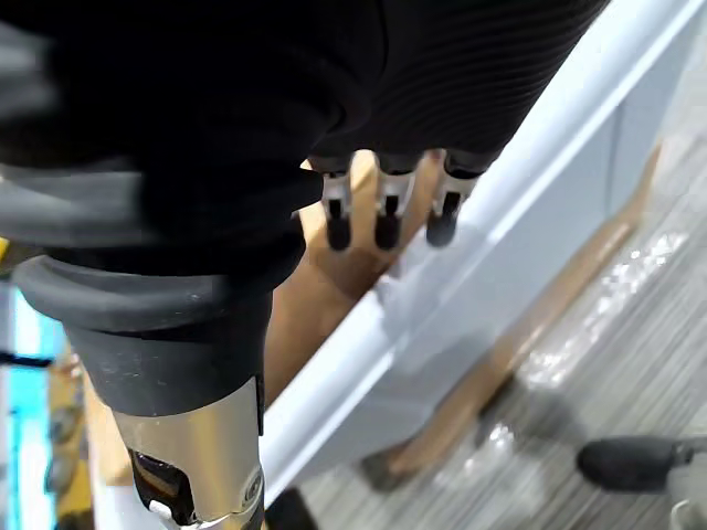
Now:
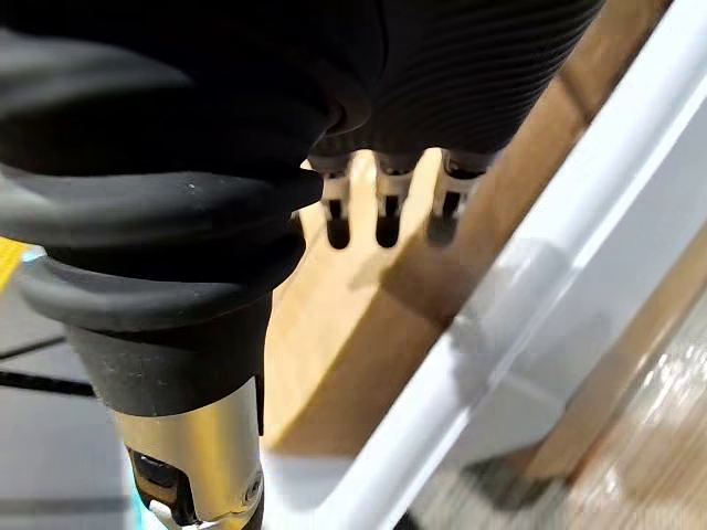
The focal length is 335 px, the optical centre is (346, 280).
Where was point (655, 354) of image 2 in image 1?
[516, 365]
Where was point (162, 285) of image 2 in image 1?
on the gripper
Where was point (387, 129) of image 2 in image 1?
on the gripper
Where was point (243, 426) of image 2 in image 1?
on the gripper
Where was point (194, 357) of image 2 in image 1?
on the gripper
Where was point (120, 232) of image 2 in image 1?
on the gripper
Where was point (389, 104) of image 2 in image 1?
on the gripper
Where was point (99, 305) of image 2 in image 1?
on the gripper
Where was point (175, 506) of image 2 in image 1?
on the gripper
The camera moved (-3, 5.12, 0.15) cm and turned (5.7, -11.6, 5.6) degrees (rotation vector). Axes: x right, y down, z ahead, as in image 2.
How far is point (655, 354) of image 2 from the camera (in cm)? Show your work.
Same point in image 1: (516, 365)
Lens distortion: small
Corrected for the turn = (516, 365) rotated by (-5.7, 11.6, -5.6) degrees = (631, 393)
Parallax in y = 393 - 354 = 39 px
Pixels from centre = 393 - 280 = 113 px
Depth = (focal length * move down - pixels from centre * move ahead) / parallax = (335 * 5.12 - 113 * 0.15) / 39 = (1715.2 - 16.95) / 39 = 1698.25 / 39 = 43.5 cm
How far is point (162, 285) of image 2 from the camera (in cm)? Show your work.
Same point in image 1: it moves with the camera, so can't triangulate
Depth by eye ≈ 5.2 cm
